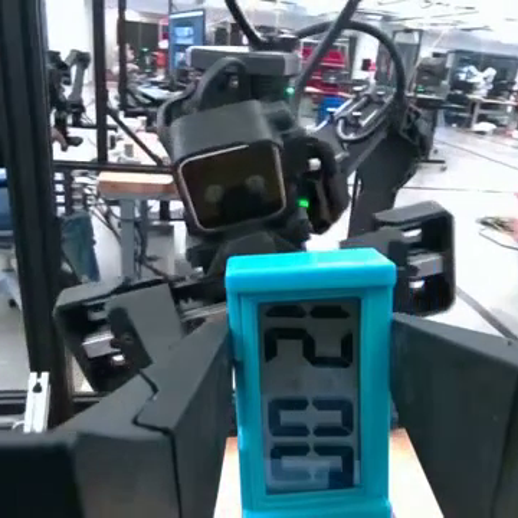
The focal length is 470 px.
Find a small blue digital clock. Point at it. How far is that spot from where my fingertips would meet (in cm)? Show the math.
Where the fingertips would meet: pixel (315, 337), depth ~ 10.9 cm
Small blue digital clock: pixel (308, 297), depth ~ 9.0 cm
Forward = object depth - fingertip depth = 9.0 - 10.9 = -1.9 cm
Right of the fingertips ~ -0.3 cm
Down from the fingertips ~ -1.1 cm
Straight-line distance = sqrt(forward**2 + right**2 + down**2) = sqrt((-1.9)**2 + (-0.3)**2 + (-1.1)**2) = 2.2 cm
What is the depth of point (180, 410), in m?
0.06
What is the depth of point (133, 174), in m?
1.71
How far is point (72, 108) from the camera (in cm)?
226.6
